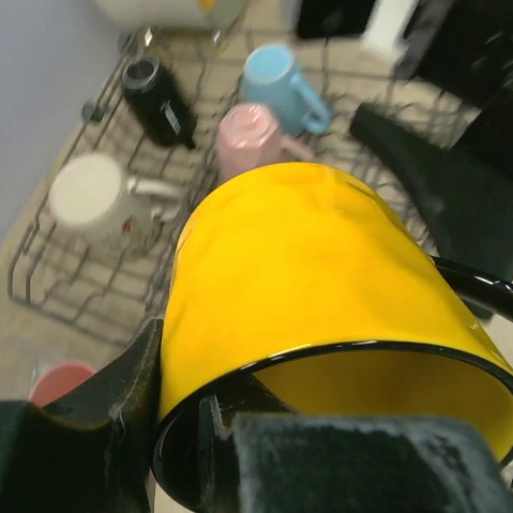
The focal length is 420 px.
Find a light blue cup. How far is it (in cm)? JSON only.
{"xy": [272, 81], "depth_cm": 47.8}
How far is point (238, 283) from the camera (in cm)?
10.1
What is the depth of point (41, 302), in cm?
59.1
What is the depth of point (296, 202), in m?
0.120
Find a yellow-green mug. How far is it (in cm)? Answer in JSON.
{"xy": [305, 288], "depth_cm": 9.1}
